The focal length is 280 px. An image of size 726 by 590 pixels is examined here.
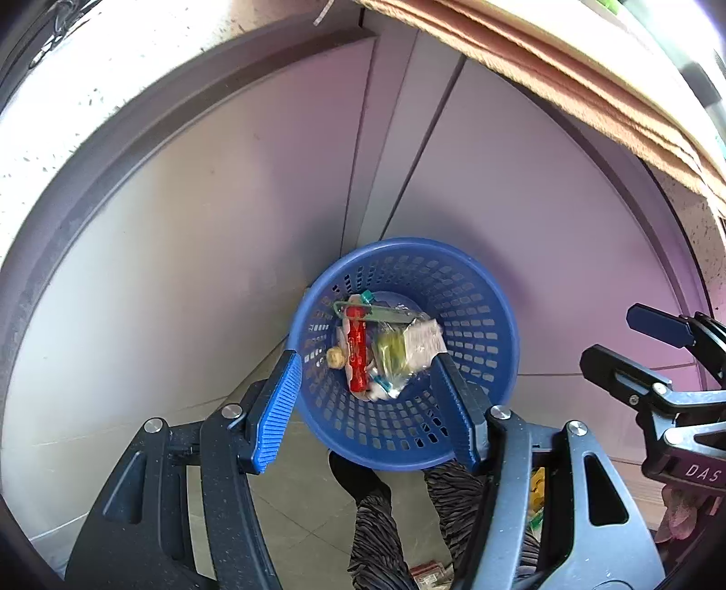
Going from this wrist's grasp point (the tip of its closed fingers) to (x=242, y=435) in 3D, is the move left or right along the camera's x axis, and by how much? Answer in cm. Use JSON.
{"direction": "left", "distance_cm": 3.4}

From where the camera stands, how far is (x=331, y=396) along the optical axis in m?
0.345

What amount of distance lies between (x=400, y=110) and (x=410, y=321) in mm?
327

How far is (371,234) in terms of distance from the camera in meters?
0.484

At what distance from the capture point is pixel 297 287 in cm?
47.0

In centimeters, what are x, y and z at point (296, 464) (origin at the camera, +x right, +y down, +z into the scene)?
(-19.1, 49.6, 66.2)

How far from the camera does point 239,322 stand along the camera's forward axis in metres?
0.359

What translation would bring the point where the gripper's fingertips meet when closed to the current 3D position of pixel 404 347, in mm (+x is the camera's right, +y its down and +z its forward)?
(61, 54, 283)

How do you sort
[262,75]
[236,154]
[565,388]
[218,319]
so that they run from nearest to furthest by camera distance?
[262,75], [236,154], [218,319], [565,388]

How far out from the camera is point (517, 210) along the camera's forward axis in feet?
0.765

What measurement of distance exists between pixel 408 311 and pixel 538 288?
0.240 meters

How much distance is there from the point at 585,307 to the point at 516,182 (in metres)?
0.159

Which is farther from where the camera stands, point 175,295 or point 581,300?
point 581,300

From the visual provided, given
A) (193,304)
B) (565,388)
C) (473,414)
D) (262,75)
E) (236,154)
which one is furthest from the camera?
(565,388)

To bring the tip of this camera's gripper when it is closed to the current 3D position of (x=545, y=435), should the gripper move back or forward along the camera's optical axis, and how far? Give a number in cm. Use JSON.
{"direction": "back", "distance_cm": 6.6}

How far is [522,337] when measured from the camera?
1.215 ft

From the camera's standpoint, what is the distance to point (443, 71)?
17.3 cm

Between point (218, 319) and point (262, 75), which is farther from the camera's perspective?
point (218, 319)

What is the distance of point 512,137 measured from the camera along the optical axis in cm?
18.0

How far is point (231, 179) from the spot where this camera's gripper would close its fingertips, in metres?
0.136

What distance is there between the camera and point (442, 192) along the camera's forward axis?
292 mm

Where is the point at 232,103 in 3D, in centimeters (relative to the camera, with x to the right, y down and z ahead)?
(-6.6, -9.3, 10.8)

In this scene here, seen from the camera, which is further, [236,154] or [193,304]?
[193,304]

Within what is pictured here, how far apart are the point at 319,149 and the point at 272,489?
83.8 cm

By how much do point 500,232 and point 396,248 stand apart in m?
0.114

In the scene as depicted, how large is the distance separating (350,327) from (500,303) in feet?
0.724

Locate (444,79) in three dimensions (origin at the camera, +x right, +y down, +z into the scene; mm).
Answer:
(67, -173, 179)
